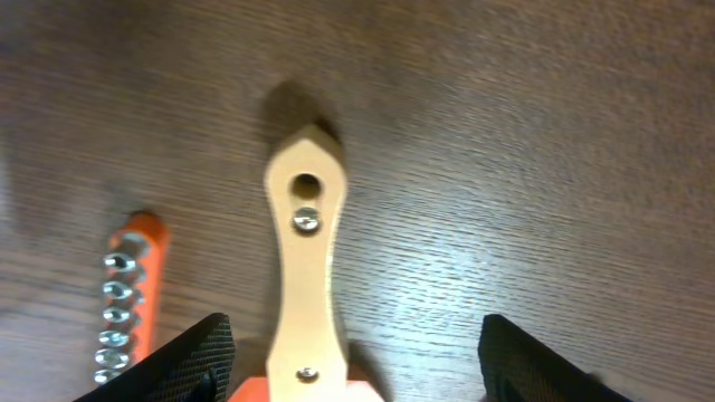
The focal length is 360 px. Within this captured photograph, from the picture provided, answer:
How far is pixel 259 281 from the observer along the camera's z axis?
15.1 cm

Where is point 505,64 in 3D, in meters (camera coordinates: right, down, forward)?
(0.047, -0.042, 0.112)

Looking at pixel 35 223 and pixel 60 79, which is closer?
pixel 60 79

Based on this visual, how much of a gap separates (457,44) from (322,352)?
126mm

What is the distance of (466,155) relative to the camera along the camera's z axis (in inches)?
4.94

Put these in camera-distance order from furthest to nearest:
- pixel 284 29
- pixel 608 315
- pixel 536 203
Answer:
pixel 608 315 > pixel 536 203 > pixel 284 29

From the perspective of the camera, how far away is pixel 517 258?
146 mm

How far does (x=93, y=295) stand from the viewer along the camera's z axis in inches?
6.10

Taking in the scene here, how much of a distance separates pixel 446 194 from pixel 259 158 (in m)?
0.07

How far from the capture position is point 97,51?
0.361 ft

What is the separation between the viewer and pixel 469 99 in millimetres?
117

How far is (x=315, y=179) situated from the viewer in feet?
0.39

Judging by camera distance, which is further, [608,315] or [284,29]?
[608,315]

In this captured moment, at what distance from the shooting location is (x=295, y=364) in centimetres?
15.2

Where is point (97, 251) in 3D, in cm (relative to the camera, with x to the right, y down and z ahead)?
(-10.3, 2.1, 14.4)

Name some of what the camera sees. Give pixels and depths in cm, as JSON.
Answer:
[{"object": "bit strip", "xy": [127, 302], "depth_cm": 13.5}, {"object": "handle", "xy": [304, 257], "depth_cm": 12.8}]

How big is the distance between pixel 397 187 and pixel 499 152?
0.04 meters

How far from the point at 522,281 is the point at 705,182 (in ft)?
0.24
